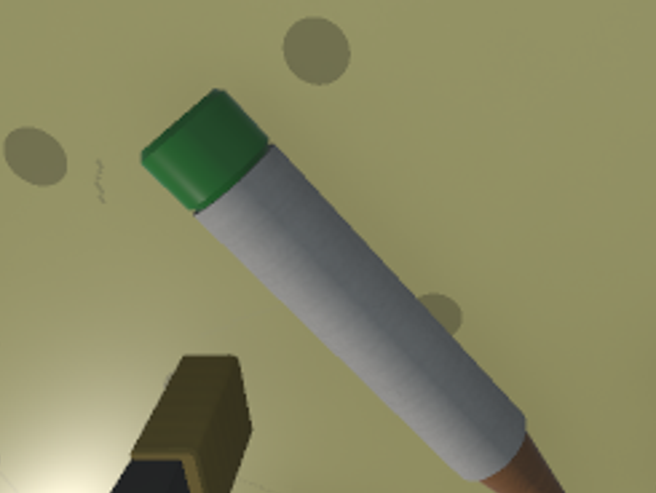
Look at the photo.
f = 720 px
Please determine whether the spot at (402,478) is closer to the camera than the marker at (354,304). Nope.
How far into the scene is the spot at (488,395), counting from the camera? The spot at (488,395) sits 11.0 centimetres from the camera.
Compare the depth of the spot at (499,46) and the spot at (105,250). Which is farther? Of the spot at (499,46) and the spot at (105,250), the more distant from the viewpoint is the spot at (105,250).
How much distance separates the camera from the spot at (92,124)? Relative to the camera, the spot at (92,124) sits at a depth of 11.2 centimetres.
need distance the spot at (402,478) to the marker at (354,304) The marker at (354,304) lies at a distance from the spot at (402,478) of about 4.9 centimetres.
